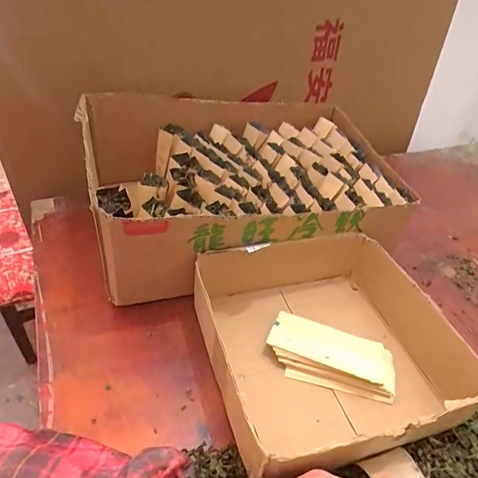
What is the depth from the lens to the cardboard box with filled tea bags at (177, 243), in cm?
55.8
